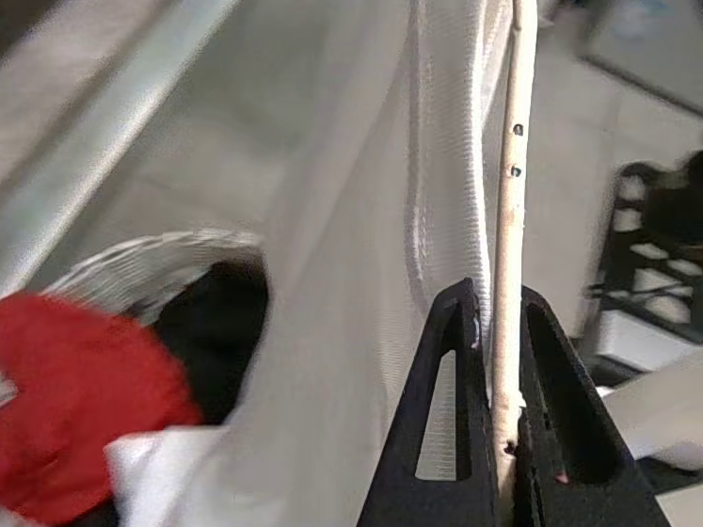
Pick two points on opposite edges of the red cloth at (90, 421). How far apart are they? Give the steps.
Actual size ≈ 18.3 cm
Edges: (89, 509), (92, 310)
Apparent size = √((92 - 89)² + (509 - 310)²) = 199 px
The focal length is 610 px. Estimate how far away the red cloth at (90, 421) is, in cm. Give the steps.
Distance from the camera = focal length × actual size / apparent size = 610 × 18.3 / 199 = 56.1 cm
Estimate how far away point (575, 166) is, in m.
1.438
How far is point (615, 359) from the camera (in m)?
0.602
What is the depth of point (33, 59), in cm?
79.4
